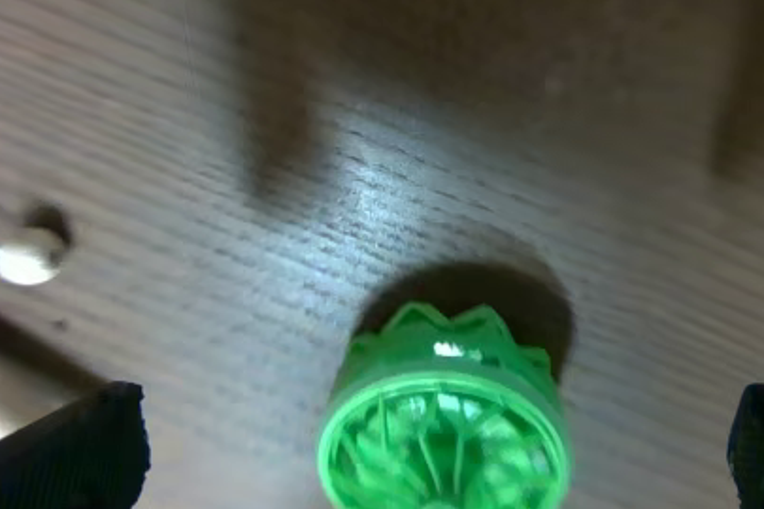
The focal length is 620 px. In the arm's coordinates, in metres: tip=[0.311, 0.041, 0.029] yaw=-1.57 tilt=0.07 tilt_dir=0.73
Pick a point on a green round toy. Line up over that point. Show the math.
Green round toy: at (444, 438)
Spot straight below the gripper: (429, 330)
Error right in the image: about 0.003 m
Error up in the image: about -0.019 m
Image right, in the arm's axes = (cos(yaw), sin(yaw)) = (cos(-1.57), sin(-1.57)) = (0.001, -1.000)
Image up, in the arm's axes = (-sin(yaw), cos(yaw)) = (1.000, 0.001)
Move = error right * image right + error up * image up = 0.003 * (0.001, -1.000) + (-0.019) * (1.000, 0.001) = (-0.019, -0.003) m
Goal = tip + move = (0.311, 0.041) + (-0.019, -0.003) = (0.292, 0.038) m
Distance to move = sqrt((-0.019)^2 + (-0.003)^2) = 0.019 m
Lined up already (within 0.02 m)? 0.019 < 0.02, so yes
